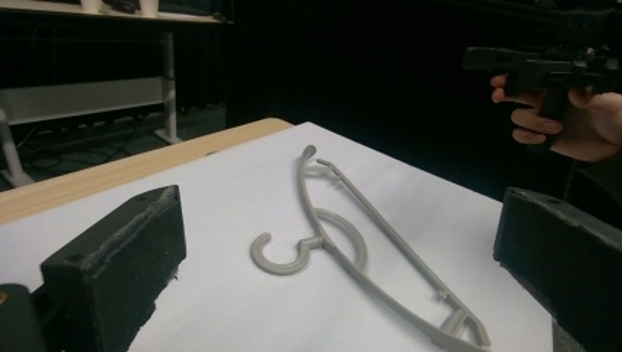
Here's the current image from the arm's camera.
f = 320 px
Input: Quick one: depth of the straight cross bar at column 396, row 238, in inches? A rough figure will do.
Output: 17 in
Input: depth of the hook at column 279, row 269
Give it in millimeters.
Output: 341 mm
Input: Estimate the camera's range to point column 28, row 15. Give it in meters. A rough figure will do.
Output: 0.88 m
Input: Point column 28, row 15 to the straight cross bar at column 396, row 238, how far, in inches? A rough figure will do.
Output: 45 in
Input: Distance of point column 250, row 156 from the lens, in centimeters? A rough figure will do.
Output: 54 cm
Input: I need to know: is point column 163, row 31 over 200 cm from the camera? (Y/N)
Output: N
